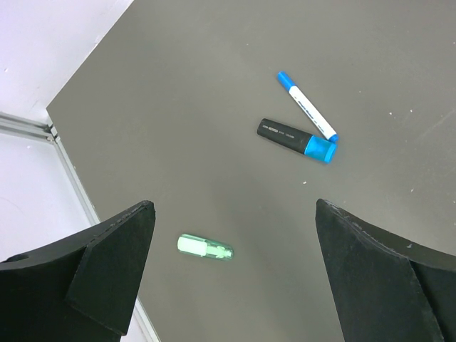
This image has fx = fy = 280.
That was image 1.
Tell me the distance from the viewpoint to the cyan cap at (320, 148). around 34.0 centimetres
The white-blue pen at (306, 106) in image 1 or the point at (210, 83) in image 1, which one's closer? the white-blue pen at (306, 106) in image 1
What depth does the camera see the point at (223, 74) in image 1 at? around 42.8 centimetres
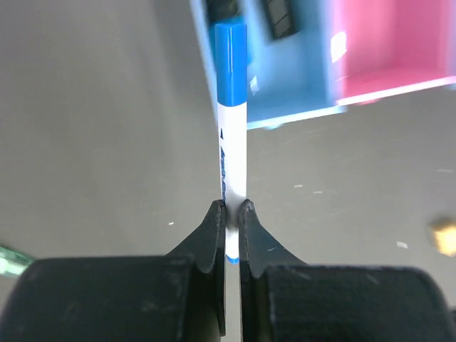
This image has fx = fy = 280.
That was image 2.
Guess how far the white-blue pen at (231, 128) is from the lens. around 11.2 centimetres
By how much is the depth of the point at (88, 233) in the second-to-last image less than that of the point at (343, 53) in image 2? 12.8 centimetres
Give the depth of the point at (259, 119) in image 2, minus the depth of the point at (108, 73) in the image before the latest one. -35.8 centimetres
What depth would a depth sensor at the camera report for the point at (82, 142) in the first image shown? around 54.1 centimetres
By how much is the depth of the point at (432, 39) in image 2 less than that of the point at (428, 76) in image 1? 14.0 centimetres
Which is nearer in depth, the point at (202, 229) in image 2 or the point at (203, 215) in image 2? the point at (202, 229) in image 2
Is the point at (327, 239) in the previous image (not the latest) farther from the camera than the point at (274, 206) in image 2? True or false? false
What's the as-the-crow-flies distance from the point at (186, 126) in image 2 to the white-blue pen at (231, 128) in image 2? around 13.8 centimetres
